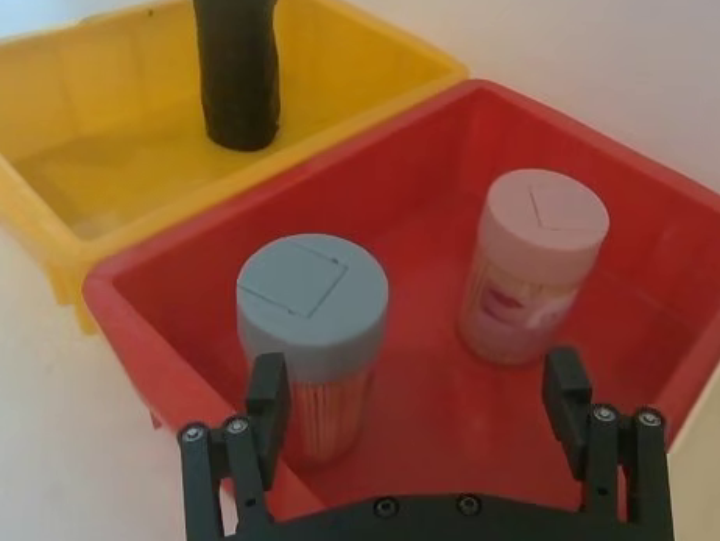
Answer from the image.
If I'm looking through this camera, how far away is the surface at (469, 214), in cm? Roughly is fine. I'd estimate 35 cm.
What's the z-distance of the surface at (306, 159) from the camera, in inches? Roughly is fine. 11 in from the camera.
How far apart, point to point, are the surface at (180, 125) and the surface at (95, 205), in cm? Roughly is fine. I'd say 8 cm.
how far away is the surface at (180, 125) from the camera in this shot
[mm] Maybe 389 mm.
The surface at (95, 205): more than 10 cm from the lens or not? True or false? True
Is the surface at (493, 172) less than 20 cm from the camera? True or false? False
